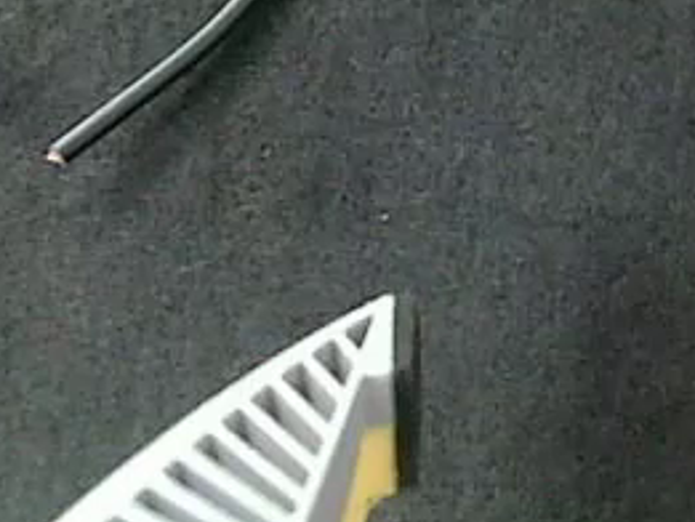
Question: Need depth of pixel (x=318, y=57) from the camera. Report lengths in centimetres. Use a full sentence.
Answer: The distance between the lens and pixel (x=318, y=57) is 18 centimeters.

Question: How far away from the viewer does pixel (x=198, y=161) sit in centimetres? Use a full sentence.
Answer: By my estimate, pixel (x=198, y=161) is 18 centimeters from the camera.

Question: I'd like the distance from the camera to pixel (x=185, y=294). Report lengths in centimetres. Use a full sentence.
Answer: The image puts pixel (x=185, y=294) at a depth of 17 centimeters.

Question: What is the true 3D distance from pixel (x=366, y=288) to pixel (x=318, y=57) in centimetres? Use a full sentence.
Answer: In the real scene, pixel (x=366, y=288) and pixel (x=318, y=57) are separated by 4 centimeters, point to point.

